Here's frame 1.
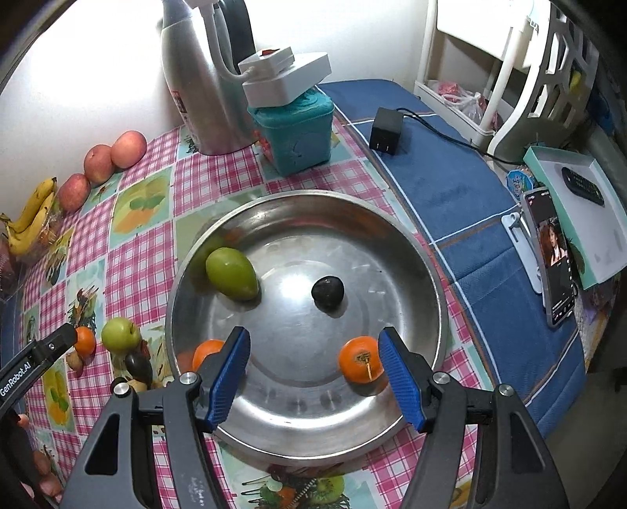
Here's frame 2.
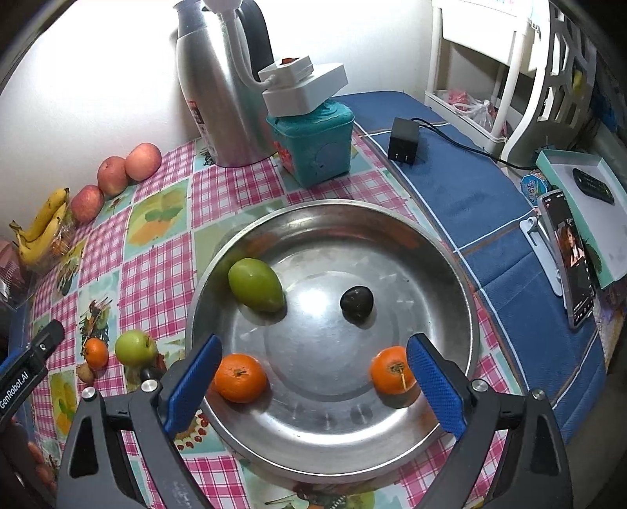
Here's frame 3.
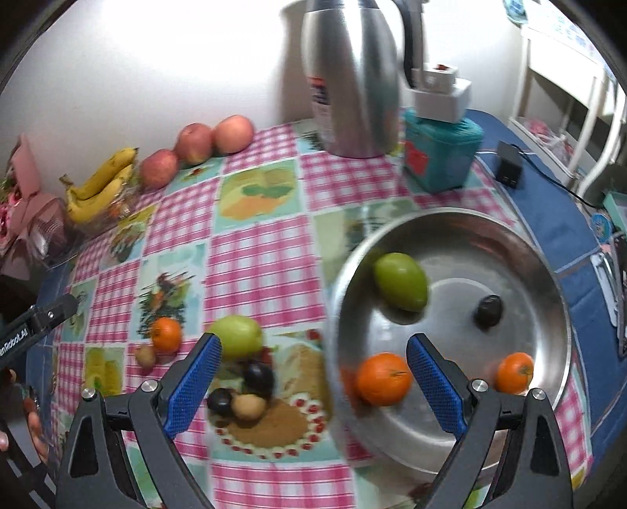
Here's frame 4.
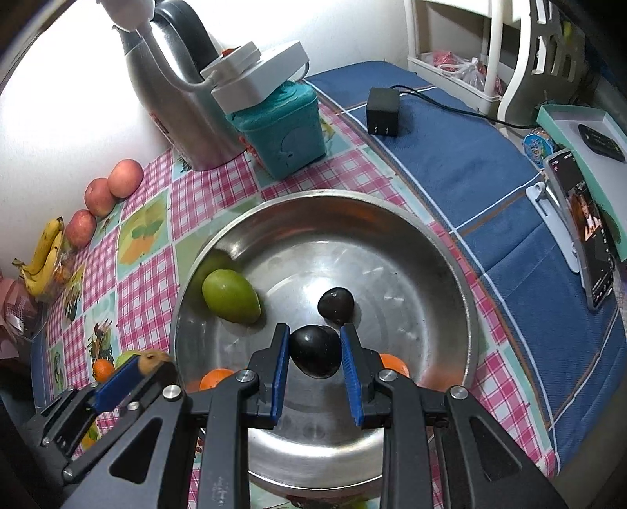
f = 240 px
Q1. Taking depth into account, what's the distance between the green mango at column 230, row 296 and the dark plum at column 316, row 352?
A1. 9.7 cm.

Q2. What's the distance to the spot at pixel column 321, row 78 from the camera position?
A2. 34.1 cm.

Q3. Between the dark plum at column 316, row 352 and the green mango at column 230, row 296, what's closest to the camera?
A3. The dark plum.

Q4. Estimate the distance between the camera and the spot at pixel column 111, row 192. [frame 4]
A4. 31.2 cm.

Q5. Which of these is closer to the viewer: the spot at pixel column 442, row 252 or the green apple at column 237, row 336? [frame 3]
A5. The green apple at column 237, row 336.

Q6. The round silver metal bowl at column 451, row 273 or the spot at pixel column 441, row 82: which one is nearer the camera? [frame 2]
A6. The round silver metal bowl at column 451, row 273.

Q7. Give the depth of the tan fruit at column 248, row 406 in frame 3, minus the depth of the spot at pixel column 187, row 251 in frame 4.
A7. -8.7 cm.

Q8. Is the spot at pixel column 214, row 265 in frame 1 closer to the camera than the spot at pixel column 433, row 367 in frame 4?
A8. Nope.

